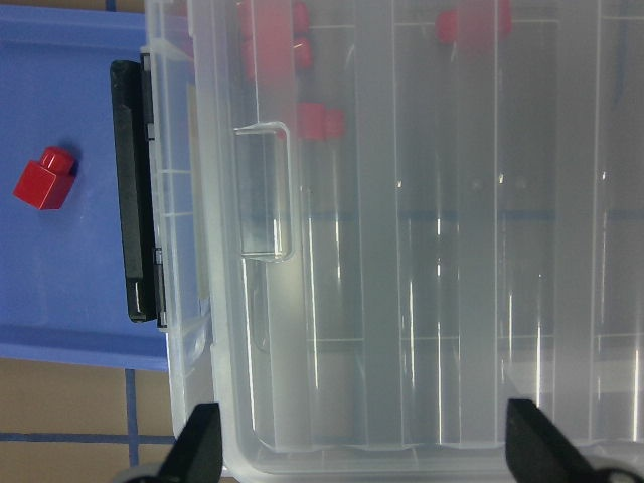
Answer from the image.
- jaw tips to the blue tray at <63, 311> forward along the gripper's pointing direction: 31.4 centimeters
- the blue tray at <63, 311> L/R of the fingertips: Left
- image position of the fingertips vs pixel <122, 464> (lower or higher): Higher
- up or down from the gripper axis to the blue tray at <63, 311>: Down
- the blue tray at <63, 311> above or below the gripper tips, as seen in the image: Above
